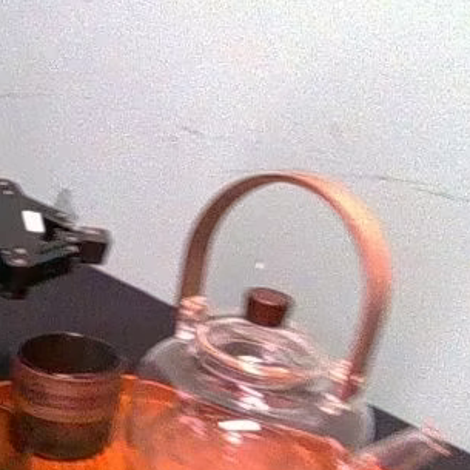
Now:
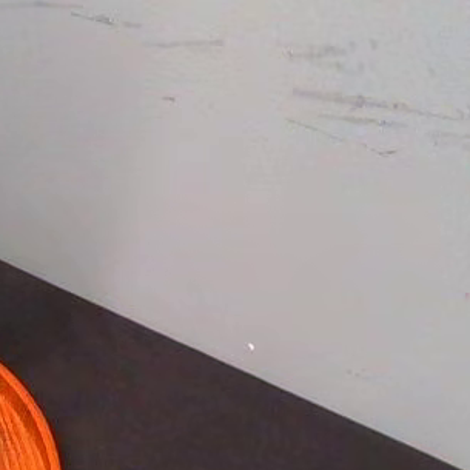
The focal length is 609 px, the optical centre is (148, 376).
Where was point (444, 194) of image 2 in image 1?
out of view
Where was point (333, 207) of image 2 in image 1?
out of view
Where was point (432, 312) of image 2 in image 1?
out of view
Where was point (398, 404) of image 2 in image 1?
out of view
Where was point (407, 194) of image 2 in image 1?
out of view
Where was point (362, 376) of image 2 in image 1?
out of view
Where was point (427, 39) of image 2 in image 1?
out of view
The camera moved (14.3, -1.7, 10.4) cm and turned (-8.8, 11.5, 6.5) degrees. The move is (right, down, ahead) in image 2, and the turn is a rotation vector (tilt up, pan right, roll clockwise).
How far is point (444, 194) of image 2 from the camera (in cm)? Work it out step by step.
Same point in image 1: out of view, so can't triangulate
Depth by eye ≈ 29.0 cm
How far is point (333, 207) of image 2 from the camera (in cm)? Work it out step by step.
Same point in image 1: out of view, so can't triangulate
Depth by eye ≈ 32.4 cm
